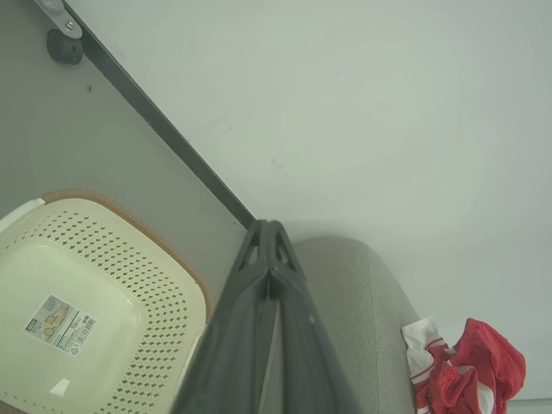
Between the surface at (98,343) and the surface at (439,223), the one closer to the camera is the surface at (98,343).
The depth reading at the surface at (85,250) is 0.43 m.
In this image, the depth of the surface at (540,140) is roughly 0.54 m.
